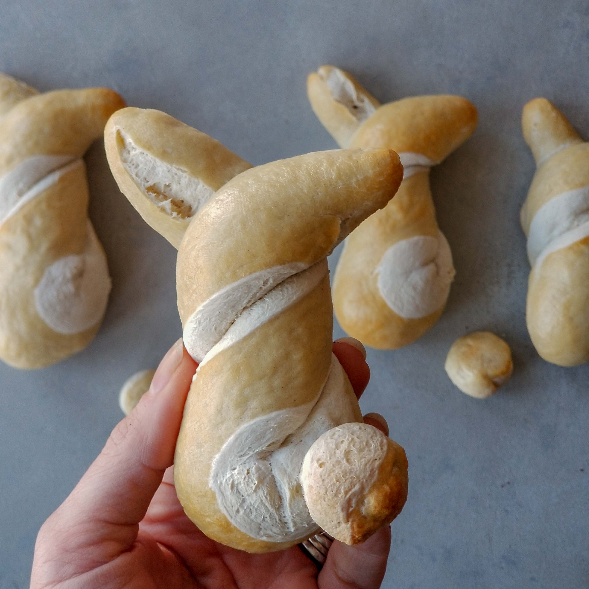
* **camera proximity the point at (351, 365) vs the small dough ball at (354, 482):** small dough ball at (354, 482)
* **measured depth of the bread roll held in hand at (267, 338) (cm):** 25.1
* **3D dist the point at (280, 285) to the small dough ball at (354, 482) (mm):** 69
